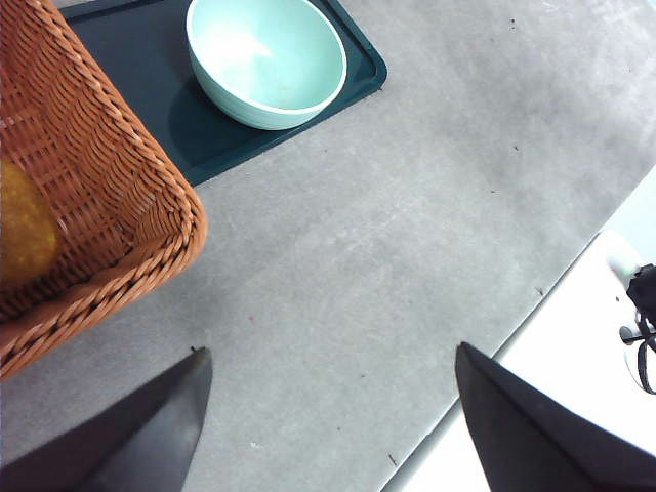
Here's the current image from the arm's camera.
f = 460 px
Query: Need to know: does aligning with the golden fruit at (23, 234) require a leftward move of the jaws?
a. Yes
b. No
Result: a. Yes
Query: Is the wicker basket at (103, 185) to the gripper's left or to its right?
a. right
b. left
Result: b. left
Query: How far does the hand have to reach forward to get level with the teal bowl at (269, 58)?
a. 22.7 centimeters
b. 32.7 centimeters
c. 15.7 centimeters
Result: b. 32.7 centimeters
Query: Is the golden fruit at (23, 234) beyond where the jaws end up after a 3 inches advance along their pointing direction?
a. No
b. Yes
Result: b. Yes
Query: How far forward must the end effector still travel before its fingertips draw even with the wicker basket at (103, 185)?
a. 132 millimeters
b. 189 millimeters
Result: b. 189 millimeters
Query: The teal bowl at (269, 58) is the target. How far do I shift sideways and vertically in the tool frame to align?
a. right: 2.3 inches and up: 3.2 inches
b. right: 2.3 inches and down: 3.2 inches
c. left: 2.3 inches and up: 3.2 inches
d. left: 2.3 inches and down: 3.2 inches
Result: c. left: 2.3 inches and up: 3.2 inches
